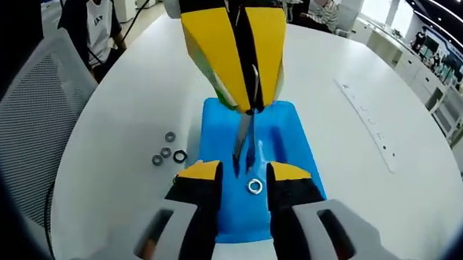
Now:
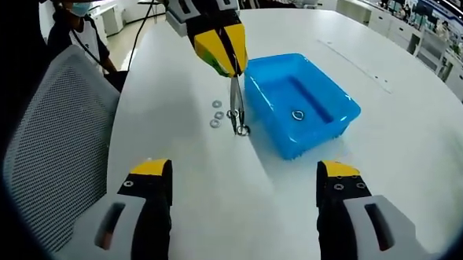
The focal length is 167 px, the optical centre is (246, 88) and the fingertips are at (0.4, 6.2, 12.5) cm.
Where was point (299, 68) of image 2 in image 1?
[287, 122]
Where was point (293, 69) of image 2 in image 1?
[280, 122]
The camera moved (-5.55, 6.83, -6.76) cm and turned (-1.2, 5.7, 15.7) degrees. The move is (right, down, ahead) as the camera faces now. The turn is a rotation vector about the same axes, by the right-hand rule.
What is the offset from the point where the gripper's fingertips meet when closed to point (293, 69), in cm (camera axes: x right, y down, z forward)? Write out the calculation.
Match in image 1: (280, 122)
Lens distortion: small
Corrected for the turn = (280, 122) rotated by (1.2, -5.7, -15.7) degrees = (270, 110)
Parallax in y = 110 - 69 = 41 px
Pixels from centre = 110 - 88 = 22 px
Depth = (focal length * move down - pixels from centre * move ahead) / parallax = (167 * 6.83 - 22 * (-6.76)) / 41 = (1140.61 - (-148.72)) / 41 = 1289.33 / 41 = 31.4 cm
Right of the camera ~ 9.2 cm
Down from the camera ~ -3.7 cm
From the fingertips = (right, down, depth) - fingertips = (9.2, -3.7, 31.4) - (0.4, 6.2, 12.5) = (8.8, -9.9, 18.9) cm
Between the fingers? no
